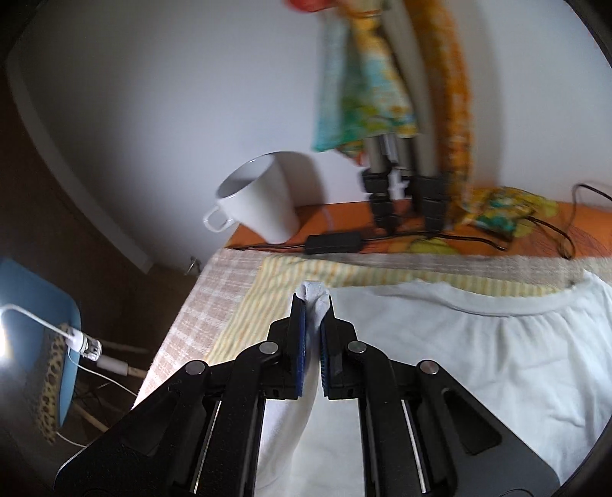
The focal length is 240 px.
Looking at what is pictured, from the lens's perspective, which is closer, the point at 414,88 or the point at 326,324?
the point at 326,324

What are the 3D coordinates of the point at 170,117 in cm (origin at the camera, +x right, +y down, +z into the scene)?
(-21.5, -19.3, 28.5)

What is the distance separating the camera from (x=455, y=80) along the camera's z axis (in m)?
0.11

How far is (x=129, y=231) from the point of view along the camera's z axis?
0.99 meters

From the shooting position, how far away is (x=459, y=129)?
0.433 feet

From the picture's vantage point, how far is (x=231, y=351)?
0.705 feet

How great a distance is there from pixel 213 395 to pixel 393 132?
18.2cm

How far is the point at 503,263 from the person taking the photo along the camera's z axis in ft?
0.49

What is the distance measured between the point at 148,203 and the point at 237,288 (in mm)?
522

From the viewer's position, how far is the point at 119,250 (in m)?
1.09

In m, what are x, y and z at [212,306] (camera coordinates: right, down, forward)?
(-0.124, 0.086, 0.278)

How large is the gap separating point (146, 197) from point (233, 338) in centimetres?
56.4

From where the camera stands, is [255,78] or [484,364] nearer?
[484,364]

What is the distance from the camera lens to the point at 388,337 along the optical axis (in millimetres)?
156

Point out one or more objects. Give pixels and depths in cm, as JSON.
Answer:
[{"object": "mug", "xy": [260, 203], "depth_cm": 25.4}]

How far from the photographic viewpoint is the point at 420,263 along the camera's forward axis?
19.3 centimetres

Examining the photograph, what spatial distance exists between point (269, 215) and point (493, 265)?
0.24 m

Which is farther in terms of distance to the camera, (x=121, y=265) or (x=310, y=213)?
(x=121, y=265)
